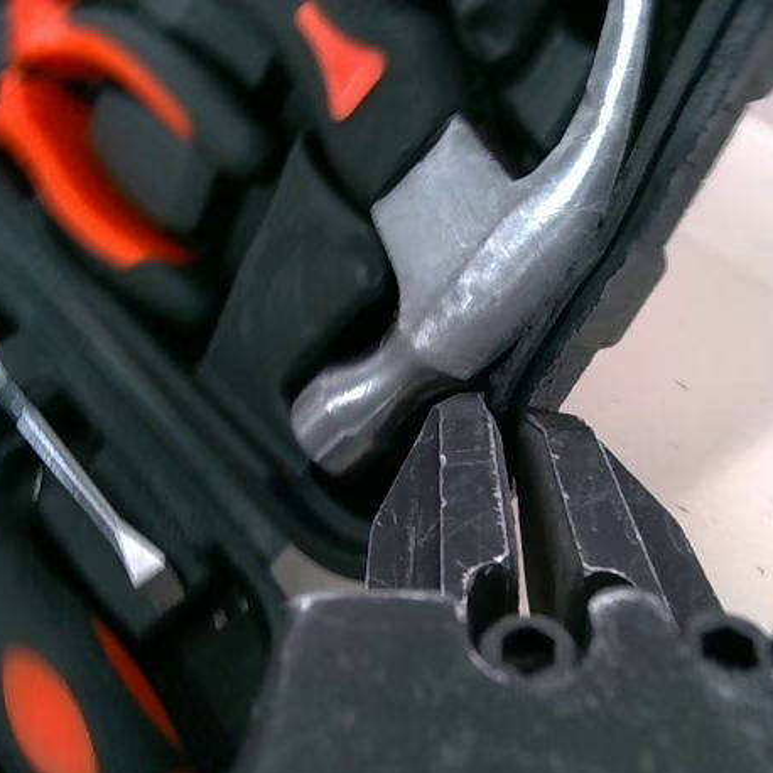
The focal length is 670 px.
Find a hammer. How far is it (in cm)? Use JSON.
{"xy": [480, 272], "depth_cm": 10.1}
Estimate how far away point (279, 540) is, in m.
0.13
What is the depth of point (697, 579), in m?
0.06
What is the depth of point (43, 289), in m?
0.17
